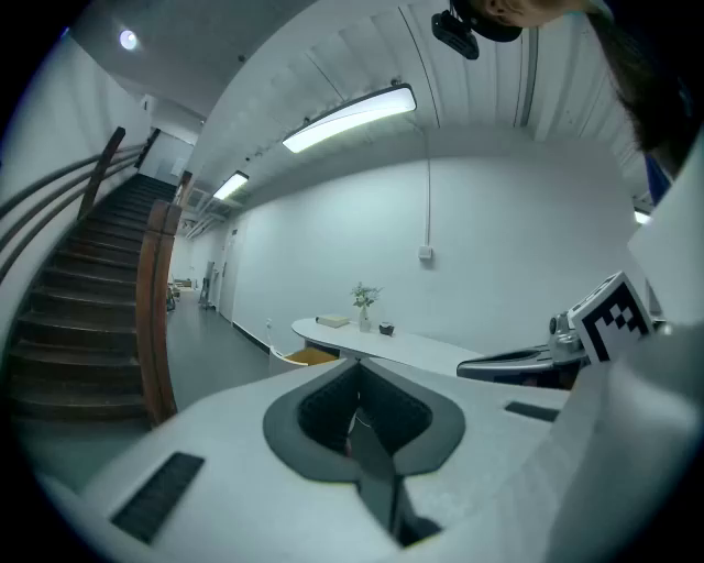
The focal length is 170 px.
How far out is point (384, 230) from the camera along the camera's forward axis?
4.277 ft

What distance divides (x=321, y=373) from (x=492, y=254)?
125.3 centimetres

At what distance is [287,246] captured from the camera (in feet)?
6.210

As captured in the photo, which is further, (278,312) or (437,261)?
(278,312)

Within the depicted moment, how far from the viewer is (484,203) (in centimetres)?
94.5

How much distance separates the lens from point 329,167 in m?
1.753

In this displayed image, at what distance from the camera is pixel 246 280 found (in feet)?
7.662

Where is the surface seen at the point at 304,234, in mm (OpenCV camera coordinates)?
(-556, -489, 1772)

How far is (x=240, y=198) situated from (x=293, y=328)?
339.1 cm

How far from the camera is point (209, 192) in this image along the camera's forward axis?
2377 millimetres

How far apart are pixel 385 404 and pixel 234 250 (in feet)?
11.829

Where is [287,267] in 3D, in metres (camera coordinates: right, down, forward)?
(-0.770, -0.126, 1.844)

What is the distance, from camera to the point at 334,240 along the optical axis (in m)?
1.541

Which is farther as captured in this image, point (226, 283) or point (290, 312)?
point (226, 283)

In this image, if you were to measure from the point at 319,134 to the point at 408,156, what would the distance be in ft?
2.648

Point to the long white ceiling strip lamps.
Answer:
[350,117]

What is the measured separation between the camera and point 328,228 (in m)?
1.604

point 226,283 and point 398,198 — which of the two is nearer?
point 398,198
